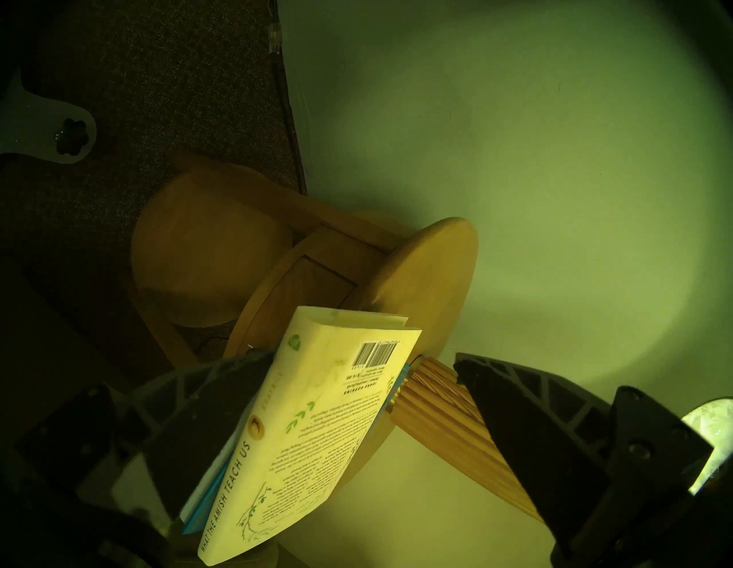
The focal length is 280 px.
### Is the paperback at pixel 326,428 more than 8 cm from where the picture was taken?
Yep

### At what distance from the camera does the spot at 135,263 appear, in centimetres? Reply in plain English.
Roughly 49.5 cm from the viewpoint.

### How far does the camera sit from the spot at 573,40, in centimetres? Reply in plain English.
Estimated at 28.8 cm.

